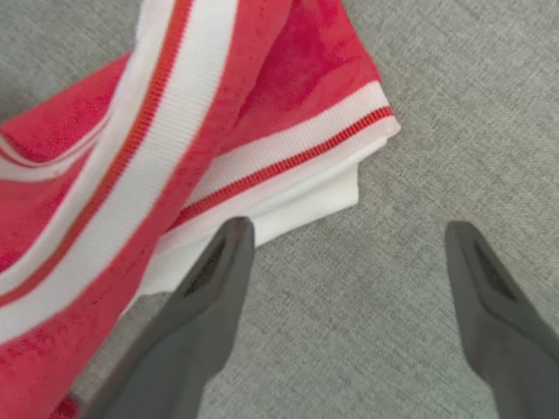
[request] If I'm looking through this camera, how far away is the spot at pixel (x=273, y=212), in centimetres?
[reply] ~14.3 cm.
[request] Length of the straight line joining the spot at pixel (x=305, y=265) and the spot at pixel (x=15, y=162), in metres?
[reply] ~0.084 m.
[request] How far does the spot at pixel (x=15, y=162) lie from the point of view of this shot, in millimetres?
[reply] ~133 mm.
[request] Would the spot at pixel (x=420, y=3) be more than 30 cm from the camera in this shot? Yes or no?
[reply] No.
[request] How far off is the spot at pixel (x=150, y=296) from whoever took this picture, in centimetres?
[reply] ~14.9 cm.
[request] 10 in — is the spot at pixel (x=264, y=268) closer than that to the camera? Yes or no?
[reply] Yes.
